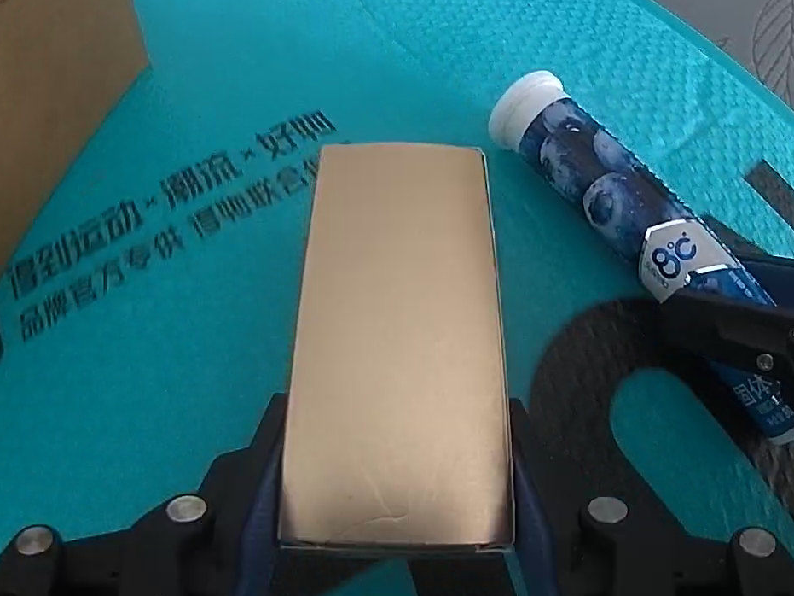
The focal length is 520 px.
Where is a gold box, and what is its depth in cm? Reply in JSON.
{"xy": [402, 330], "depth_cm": 10.6}
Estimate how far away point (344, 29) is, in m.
0.23
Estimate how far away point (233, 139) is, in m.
0.19
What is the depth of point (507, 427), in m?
0.10
